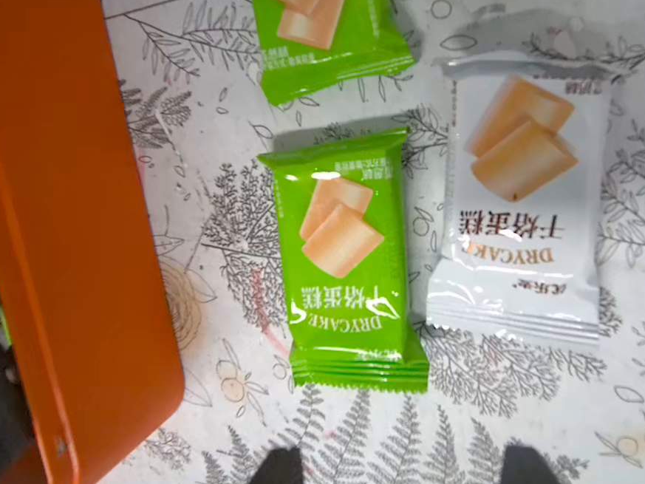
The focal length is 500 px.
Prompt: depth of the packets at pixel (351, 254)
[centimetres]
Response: 16.3 cm

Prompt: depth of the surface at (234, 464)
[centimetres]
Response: 22.8 cm

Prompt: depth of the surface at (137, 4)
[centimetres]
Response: 19.0 cm

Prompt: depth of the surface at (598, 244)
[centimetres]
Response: 14.5 cm

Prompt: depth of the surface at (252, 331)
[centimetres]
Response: 20.7 cm

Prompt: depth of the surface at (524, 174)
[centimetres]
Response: 13.4 cm

